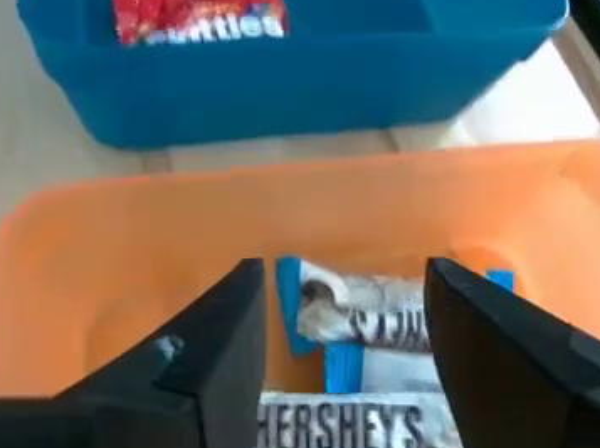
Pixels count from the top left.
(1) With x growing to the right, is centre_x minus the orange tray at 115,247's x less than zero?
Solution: no
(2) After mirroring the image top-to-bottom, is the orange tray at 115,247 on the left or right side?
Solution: left
